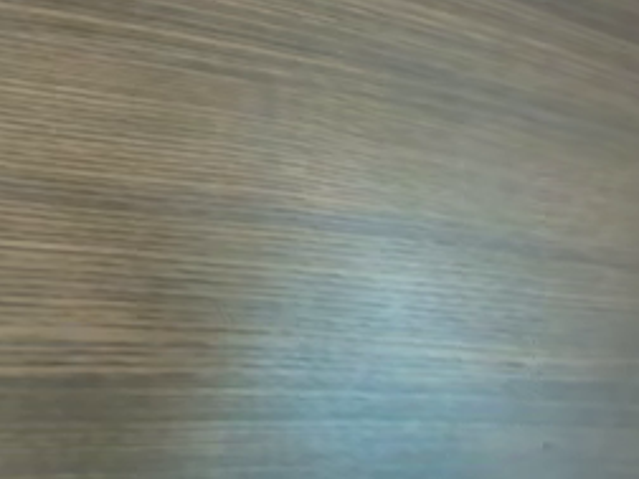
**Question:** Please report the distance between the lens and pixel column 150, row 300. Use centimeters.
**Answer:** around 25.8 centimeters

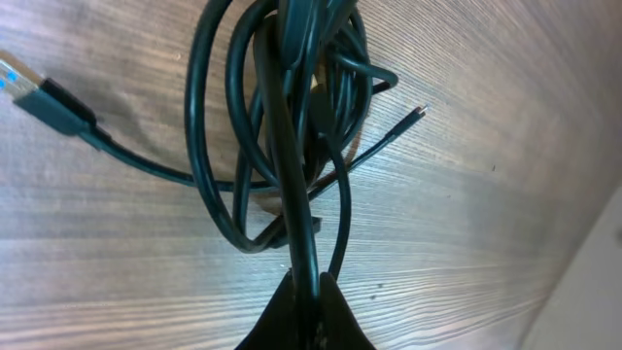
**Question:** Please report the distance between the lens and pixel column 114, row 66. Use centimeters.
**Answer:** around 13.6 centimeters

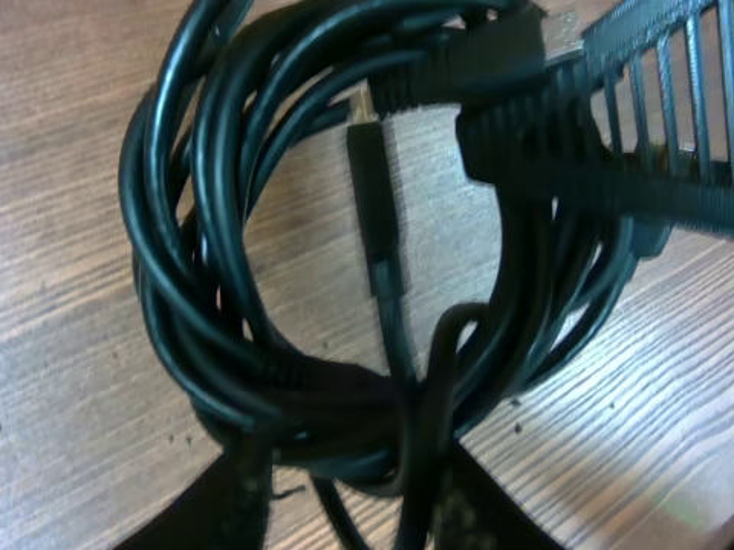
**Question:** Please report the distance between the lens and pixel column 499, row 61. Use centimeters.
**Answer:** around 10.6 centimeters

